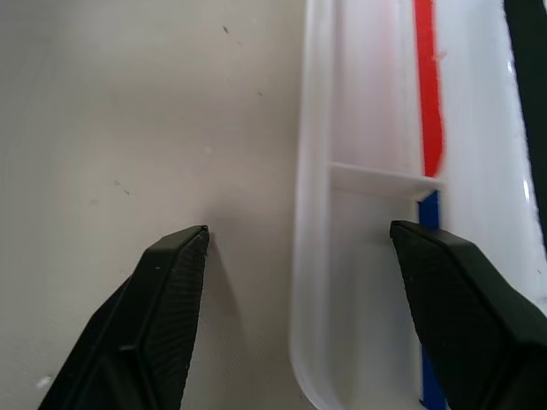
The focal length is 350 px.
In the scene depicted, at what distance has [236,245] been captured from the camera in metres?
0.10

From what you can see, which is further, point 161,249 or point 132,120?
point 132,120

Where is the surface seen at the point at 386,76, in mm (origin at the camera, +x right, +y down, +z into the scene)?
(38, -43, 117)

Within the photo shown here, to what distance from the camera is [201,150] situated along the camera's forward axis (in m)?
0.11

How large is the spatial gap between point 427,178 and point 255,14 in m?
0.09

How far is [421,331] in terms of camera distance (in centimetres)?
8.1

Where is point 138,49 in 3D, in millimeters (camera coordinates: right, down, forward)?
(-46, -54, 119)

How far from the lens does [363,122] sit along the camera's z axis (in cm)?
11.0

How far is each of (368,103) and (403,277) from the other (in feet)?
0.18

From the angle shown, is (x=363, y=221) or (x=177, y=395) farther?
(x=363, y=221)

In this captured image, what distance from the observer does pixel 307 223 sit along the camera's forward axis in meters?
0.09

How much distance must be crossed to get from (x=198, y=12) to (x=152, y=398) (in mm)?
123

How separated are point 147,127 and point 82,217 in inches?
1.34

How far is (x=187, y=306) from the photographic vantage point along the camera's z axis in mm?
78

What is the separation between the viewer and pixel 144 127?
0.11m

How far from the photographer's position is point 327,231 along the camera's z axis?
9.3 centimetres

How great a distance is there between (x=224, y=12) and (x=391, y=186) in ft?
0.29

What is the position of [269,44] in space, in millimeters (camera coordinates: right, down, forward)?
(-1, -58, 124)

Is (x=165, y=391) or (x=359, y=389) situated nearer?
(x=165, y=391)

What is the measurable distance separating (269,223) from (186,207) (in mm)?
26

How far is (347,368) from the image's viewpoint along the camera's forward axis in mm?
92
